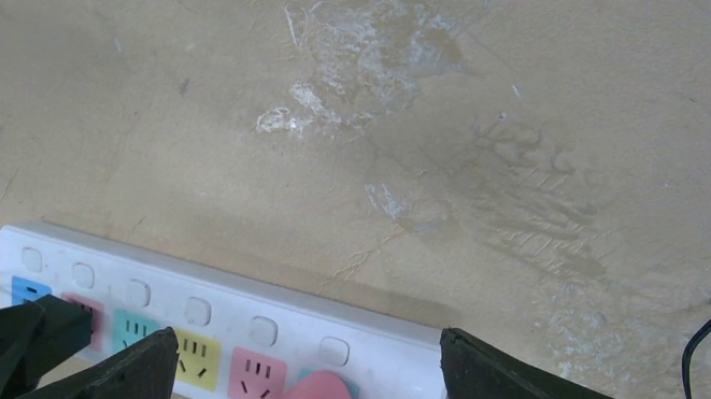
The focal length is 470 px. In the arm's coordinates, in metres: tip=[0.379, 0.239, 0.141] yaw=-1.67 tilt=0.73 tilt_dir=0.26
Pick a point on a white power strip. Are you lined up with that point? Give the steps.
White power strip: pixel (264, 332)
Going straight down, the gripper lands at: (377, 274)
Gap right in the picture ≈ -0.058 m
Gap up in the picture ≈ -0.031 m
Picture right, in the arm's axes = (cos(yaw), sin(yaw)) = (cos(-1.67), sin(-1.67)) = (-0.099, -0.995)
Picture up, in the arm's axes = (-sin(yaw), cos(yaw)) = (0.995, -0.099)
Move = gap right · picture right + gap up · picture up = -0.058 · (-0.099, -0.995) + (-0.031) · (0.995, -0.099) = (-0.025, 0.061) m
Target = tip + move = (0.379, 0.239) + (-0.025, 0.061) = (0.354, 0.300) m
Distance to move = √((-0.025)² + 0.061²) = 0.066 m
Lined up (within 0.02 m)? 0.066 ≥ 0.02, so no
